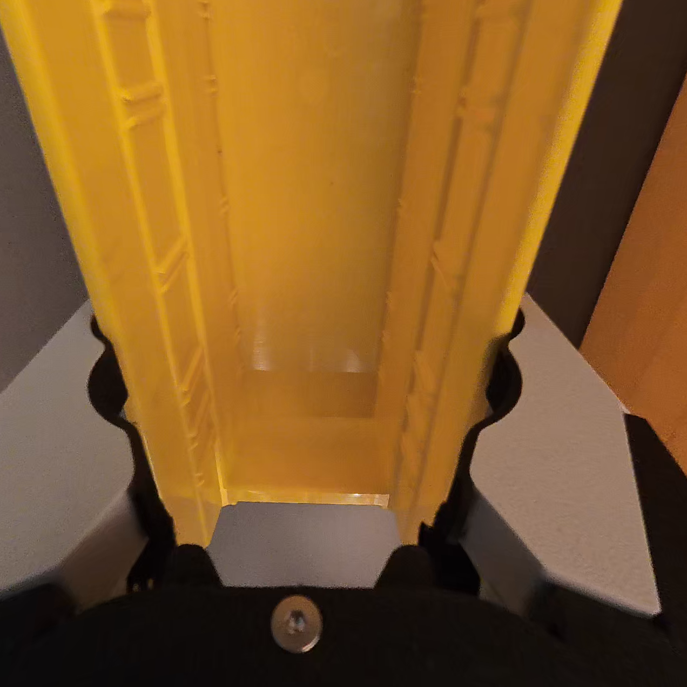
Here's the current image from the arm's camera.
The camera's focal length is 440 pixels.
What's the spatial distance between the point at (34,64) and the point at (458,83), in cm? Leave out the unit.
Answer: 10.4
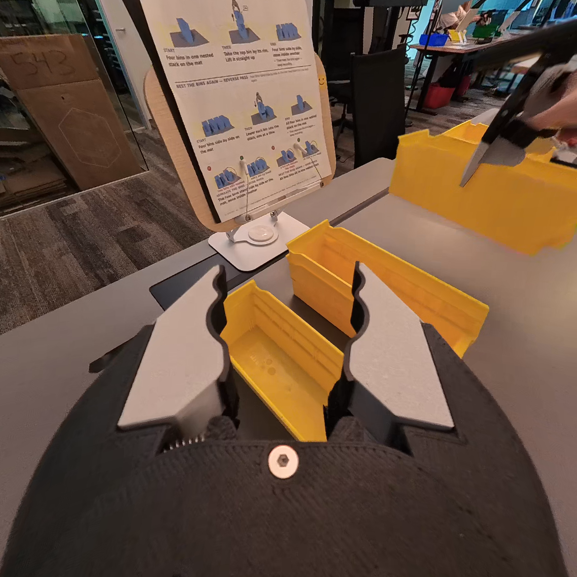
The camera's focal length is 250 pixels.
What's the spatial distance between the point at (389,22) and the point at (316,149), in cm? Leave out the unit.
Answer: 328.8
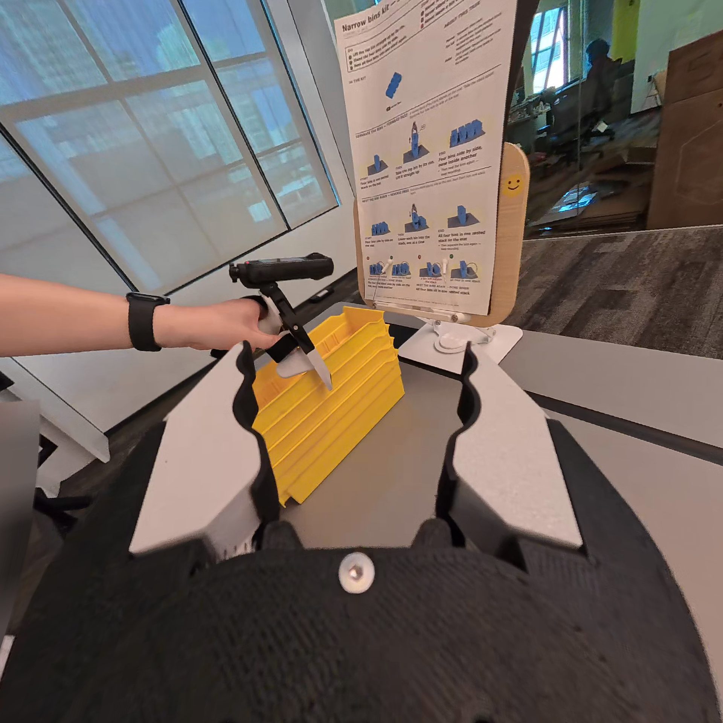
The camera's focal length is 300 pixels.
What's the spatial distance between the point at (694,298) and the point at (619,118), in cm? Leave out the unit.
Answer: 539.0
